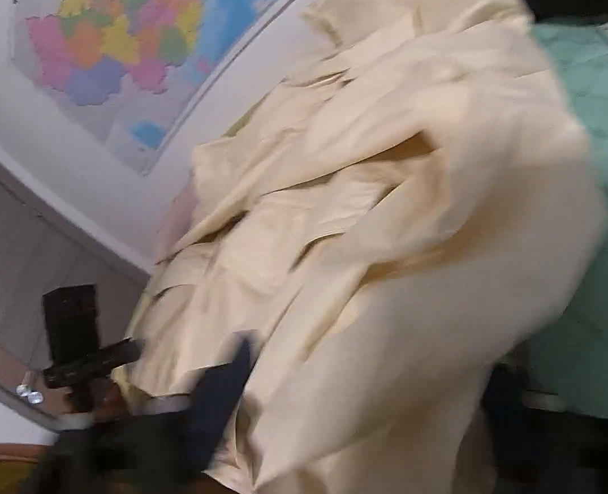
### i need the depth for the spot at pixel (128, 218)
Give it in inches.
It's 47.4 in away.

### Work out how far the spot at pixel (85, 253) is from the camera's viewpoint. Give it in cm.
It's roughly 139.4 cm from the lens.

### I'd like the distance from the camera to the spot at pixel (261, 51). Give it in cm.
Close to 51.2 cm.

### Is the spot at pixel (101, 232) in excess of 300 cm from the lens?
No.

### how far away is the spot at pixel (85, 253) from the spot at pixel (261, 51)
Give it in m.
Straight line: 1.339 m.

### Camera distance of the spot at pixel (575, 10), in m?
That's 0.141 m.

